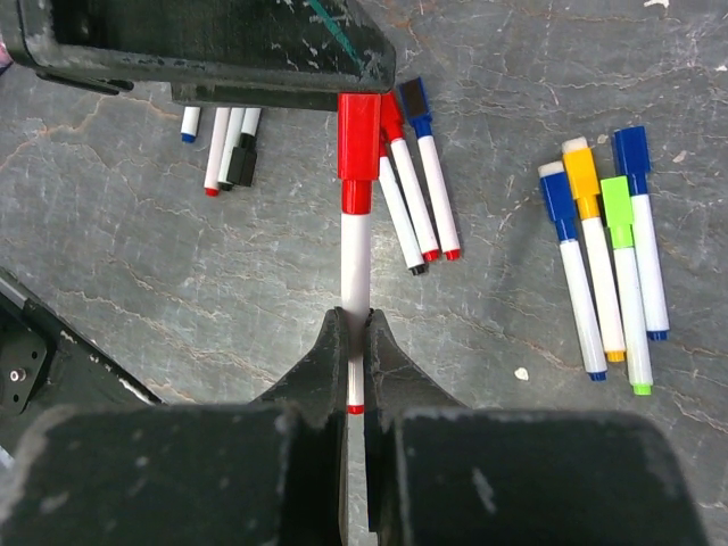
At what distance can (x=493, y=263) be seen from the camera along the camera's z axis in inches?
9.62

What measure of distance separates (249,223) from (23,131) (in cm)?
23.9

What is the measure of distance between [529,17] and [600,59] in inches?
1.77

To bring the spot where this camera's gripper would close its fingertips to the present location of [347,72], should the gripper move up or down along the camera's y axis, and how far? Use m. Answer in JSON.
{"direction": "up", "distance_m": 0.068}

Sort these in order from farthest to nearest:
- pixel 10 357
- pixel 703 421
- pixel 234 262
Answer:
pixel 10 357, pixel 234 262, pixel 703 421

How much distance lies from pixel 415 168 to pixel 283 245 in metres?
0.096

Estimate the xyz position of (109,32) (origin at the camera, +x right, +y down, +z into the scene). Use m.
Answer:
(-0.056, -0.053, 0.097)

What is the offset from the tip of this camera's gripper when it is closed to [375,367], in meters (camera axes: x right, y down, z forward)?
(0.004, 0.003, -0.054)

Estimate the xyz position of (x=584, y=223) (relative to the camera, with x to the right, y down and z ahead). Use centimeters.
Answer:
(11.1, -2.6, 22.3)

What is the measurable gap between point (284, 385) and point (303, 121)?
0.232m

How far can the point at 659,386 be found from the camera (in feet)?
0.713

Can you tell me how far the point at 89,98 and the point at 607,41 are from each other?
36.3 cm

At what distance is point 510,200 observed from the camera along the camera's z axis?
0.795 feet

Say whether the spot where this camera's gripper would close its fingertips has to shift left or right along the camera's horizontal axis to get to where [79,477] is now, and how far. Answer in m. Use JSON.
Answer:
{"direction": "left", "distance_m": 0.018}

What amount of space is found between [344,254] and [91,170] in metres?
0.301

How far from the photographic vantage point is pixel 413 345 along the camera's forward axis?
0.845 ft

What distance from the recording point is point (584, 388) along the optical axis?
22.8cm

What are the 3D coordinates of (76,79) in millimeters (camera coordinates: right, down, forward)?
(-68, -47, 105)

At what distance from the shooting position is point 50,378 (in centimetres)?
34.9

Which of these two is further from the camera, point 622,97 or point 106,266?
point 106,266

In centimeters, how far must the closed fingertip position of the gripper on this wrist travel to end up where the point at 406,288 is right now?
11.4

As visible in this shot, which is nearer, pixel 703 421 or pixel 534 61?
pixel 703 421

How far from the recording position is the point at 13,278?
370 millimetres

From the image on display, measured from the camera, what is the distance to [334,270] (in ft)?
0.899

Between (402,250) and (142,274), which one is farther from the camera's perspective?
(142,274)

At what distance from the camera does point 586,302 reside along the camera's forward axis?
0.725 ft

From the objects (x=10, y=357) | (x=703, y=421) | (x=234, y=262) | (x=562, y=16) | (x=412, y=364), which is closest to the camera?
(x=412, y=364)
